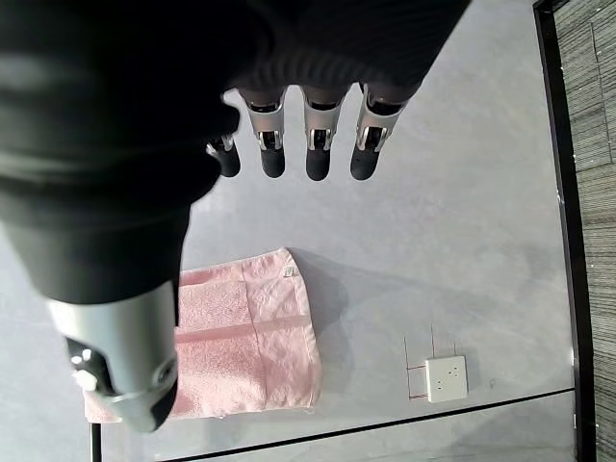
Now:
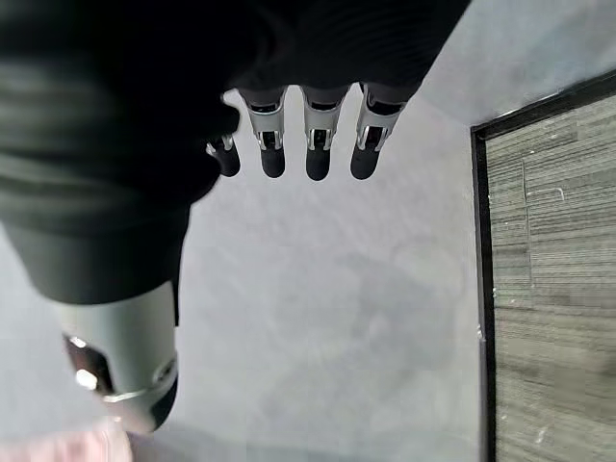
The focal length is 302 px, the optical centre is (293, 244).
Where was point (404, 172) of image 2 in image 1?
[458, 67]
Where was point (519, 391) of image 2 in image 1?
[604, 239]
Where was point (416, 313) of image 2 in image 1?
[483, 185]
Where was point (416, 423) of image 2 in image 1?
[491, 271]
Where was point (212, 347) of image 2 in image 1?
[321, 218]
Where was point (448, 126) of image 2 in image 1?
[502, 11]
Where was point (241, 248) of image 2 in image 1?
hidden
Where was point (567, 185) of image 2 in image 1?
out of view
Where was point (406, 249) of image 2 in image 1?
[467, 133]
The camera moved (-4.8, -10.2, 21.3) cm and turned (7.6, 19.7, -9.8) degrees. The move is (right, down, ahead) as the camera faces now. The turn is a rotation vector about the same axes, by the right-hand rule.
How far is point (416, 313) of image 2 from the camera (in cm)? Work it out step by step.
Same point in image 1: (483, 185)
Lens distortion: small
With the camera's turn undone = (483, 185) rotated by (-7.6, -19.7, 9.8) degrees = (362, 251)
Parallax in y = 251 - 313 = -62 px
Pixels from centre = 251 - 244 = 7 px
Depth = (focal length * move down - pixels from centre * move ahead) / parallax = (302 * (-10.2) - 7 * 21.3) / (-62) = (-3080.4 - 149.1) / (-62) = -3229.5 / (-62) = 52.1 cm
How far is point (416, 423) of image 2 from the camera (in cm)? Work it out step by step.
Same point in image 1: (491, 271)
Lens distortion: small
With the camera's turn undone = (491, 271) rotated by (-7.6, -19.7, 9.8) degrees = (360, 327)
Parallax in y = 327 - 423 = -96 px
Pixels from centre = 327 - 244 = 83 px
Depth = (focal length * move down - pixels from centre * move ahead) / parallax = (302 * (-10.2) - 83 * 21.3) / (-96) = (-3080.4 - 1767.9) / (-96) = -4848.3 / (-96) = 50.5 cm
